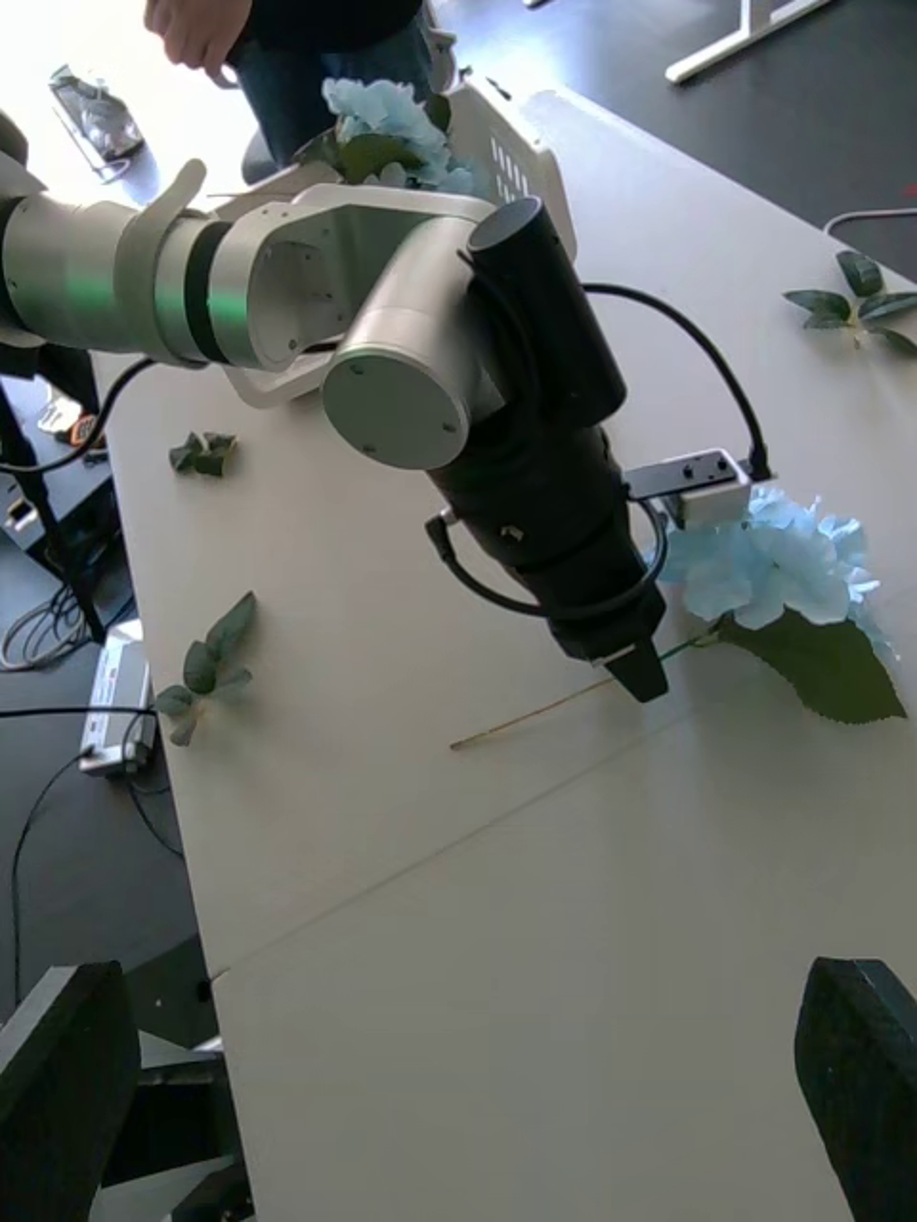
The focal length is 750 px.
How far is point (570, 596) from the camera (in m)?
0.409
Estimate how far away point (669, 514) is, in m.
0.440
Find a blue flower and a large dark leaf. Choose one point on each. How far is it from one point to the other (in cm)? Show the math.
Blue flower: pixel (778, 554), depth ≈ 43.5 cm
Large dark leaf: pixel (839, 673), depth ≈ 45.7 cm
Gap across the image ≈ 8.5 cm
Depth gap = 45.7 - 43.5 = 2.2 cm
Distance = √(gap across the image² + depth gap²) = √(8.5² + 2.2²) = 8.8 cm
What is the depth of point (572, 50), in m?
2.785
